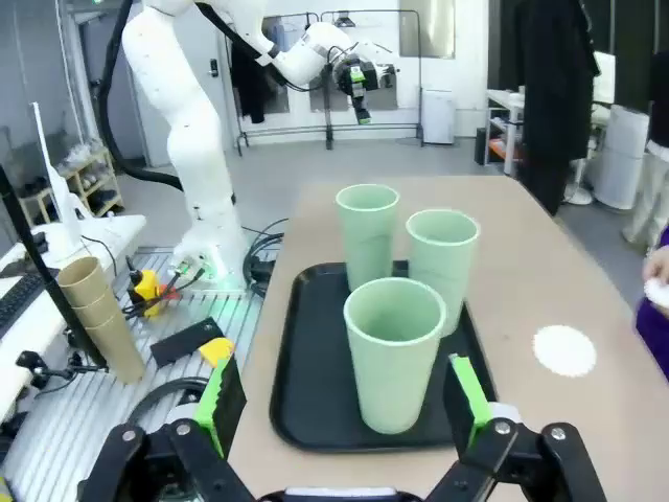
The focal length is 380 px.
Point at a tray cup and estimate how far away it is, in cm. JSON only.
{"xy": [450, 271], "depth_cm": 42.5}
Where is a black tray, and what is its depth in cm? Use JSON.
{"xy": [315, 412], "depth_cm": 41.4}
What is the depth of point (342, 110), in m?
3.945
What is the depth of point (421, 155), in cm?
361.7
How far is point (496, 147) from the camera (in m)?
3.015
